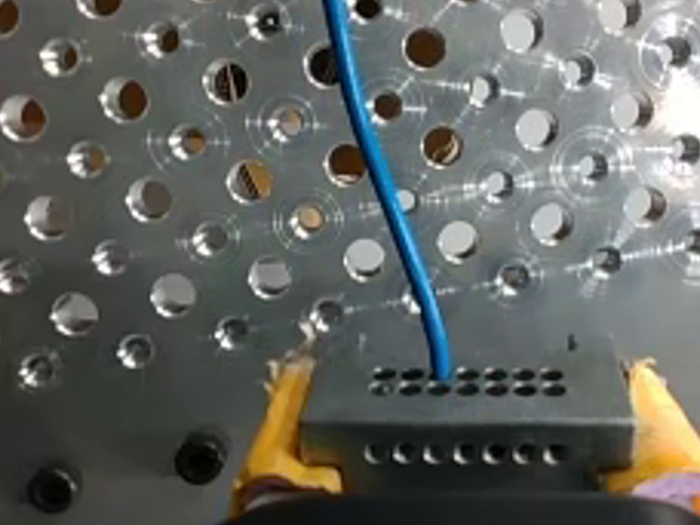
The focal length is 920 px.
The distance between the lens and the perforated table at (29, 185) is 19.3 cm.
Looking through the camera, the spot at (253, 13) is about 18.6 cm away.
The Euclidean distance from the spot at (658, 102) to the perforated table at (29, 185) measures 12.9 cm.
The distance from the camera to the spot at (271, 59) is 18.8 cm.
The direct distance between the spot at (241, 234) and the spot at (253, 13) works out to 4.4 cm.
